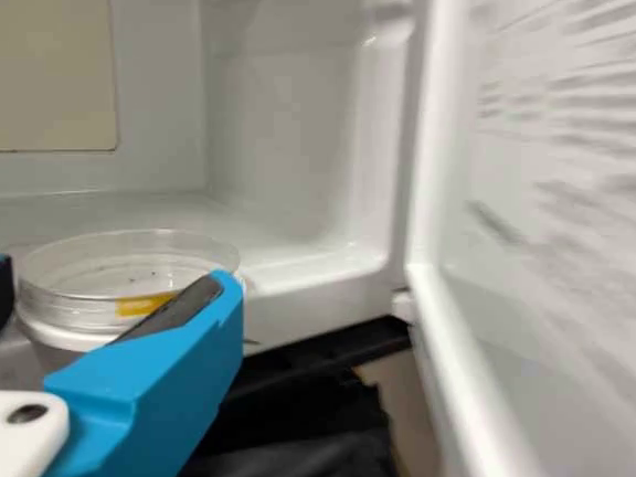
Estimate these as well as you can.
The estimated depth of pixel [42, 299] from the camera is 0.18 m.
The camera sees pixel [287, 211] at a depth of 0.37 m.
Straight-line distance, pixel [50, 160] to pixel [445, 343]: 0.37 m.
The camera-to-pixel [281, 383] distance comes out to 0.26 m.
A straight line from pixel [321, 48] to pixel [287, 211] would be 0.12 m long.
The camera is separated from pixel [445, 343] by 0.18 m.
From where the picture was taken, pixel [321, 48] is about 0.32 m away.
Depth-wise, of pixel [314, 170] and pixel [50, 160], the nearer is pixel [314, 170].
